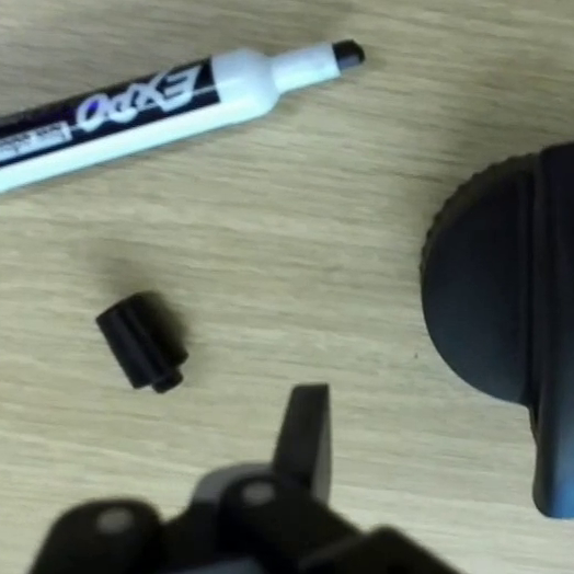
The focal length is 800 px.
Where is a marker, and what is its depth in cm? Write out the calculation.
Location: (33, 145)
Opposite edges: (129, 81), (148, 147)
Apparent size = √((148 - 129)² + (147 - 81)²) = 69 px
Real size ≈ 1.6 cm
Depth = focal length × real size / apparent size = 800 × 1.6 / 69 = 18.6 cm
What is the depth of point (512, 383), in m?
0.219
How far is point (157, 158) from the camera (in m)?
0.218
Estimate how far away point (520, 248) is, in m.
0.200
